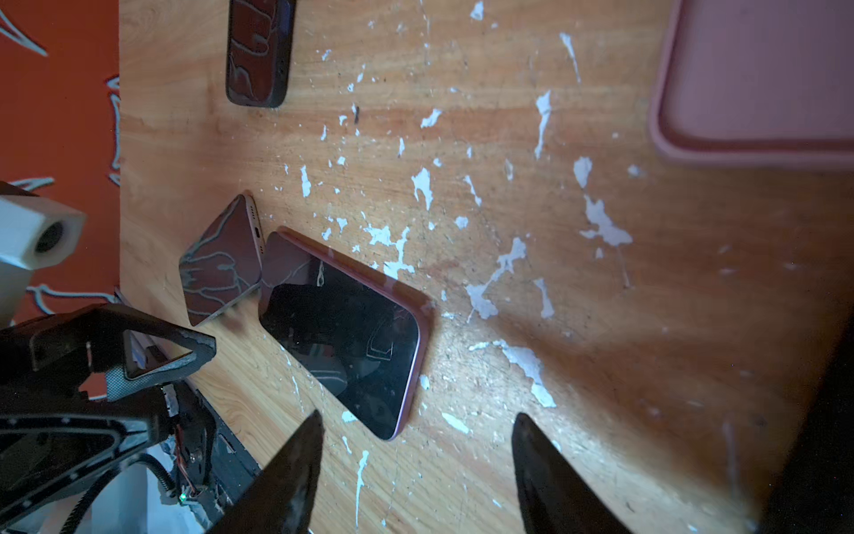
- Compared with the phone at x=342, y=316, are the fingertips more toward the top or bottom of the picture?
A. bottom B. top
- A. bottom
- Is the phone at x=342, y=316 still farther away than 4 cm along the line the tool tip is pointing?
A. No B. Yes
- B. Yes
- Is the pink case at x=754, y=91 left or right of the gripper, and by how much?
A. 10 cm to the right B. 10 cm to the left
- A. 10 cm to the right
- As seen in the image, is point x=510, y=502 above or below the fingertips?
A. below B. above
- A. below
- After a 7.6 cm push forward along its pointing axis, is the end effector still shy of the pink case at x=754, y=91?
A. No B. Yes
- A. No
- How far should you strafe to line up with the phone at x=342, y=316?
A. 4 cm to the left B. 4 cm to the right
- A. 4 cm to the left
